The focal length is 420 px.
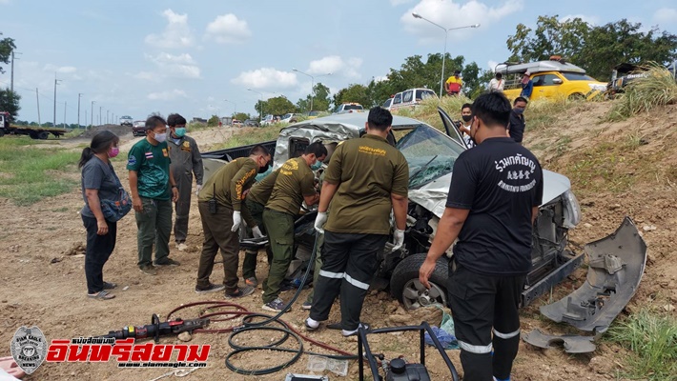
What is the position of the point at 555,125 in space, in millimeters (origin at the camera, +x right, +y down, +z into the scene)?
(5044, -1519, 9766)

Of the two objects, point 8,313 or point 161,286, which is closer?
point 8,313

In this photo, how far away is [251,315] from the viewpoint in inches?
154

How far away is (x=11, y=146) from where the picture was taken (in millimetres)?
23953

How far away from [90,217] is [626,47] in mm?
29535

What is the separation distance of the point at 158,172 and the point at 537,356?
14.1 ft

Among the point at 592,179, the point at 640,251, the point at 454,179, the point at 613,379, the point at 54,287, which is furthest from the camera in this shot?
the point at 592,179

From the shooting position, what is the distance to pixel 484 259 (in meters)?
2.31

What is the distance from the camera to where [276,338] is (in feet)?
11.8

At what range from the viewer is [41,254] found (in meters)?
5.87

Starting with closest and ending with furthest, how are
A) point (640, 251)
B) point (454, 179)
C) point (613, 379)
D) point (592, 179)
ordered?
point (454, 179) < point (613, 379) < point (640, 251) < point (592, 179)

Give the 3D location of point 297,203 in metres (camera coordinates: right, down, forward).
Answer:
(-0.41, 0.13, 4.20)

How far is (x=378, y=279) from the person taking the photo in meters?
4.33

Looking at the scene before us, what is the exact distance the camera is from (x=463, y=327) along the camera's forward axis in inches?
94.7

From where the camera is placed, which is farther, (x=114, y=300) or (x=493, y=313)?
(x=114, y=300)

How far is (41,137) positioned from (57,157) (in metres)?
21.9

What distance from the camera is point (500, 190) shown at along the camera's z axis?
7.45ft

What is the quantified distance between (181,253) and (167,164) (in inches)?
61.1

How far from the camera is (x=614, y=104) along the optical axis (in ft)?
28.8

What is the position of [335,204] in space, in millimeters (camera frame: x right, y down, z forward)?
(-28, 115, 3488)

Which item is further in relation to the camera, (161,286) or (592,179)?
(592,179)

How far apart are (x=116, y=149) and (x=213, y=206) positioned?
48.9 inches

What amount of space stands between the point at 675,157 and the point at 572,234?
2.31 m
